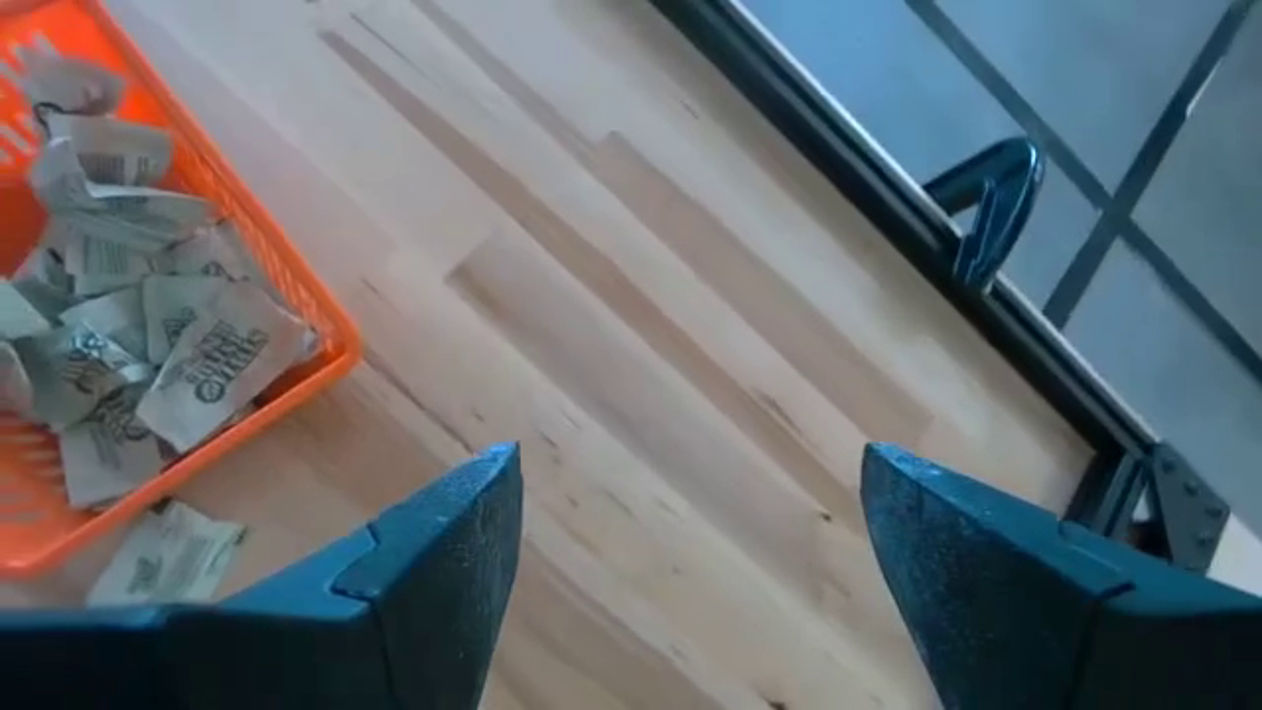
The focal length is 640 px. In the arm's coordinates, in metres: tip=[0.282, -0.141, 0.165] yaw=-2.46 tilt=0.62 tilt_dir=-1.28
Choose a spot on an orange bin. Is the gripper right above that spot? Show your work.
Orange bin: pixel (46, 531)
Spot straight below the gripper: (557, 480)
Offset right in the image ≈ -0.161 m
Offset up in the image ≈ -0.017 m
Image right, in the arm's axes = (cos(yaw), sin(yaw)) = (cos(-2.46), sin(-2.46)) = (-0.777, -0.630)
Image up, in the arm's axes = (-sin(yaw), cos(yaw)) = (0.630, -0.777)
Move = offset right × image right + offset up × image up = -0.161 × (-0.777, -0.630) + (-0.017) × (0.630, -0.777) = (0.114, 0.115) m
Target = tip + move = (0.282, -0.141) + (0.114, 0.115) = (0.396, -0.026) m
Length of the move = √(0.114² + 0.115²) = 0.162 m
Lined up (within 0.02 m)? 0.162 ≥ 0.02, so no
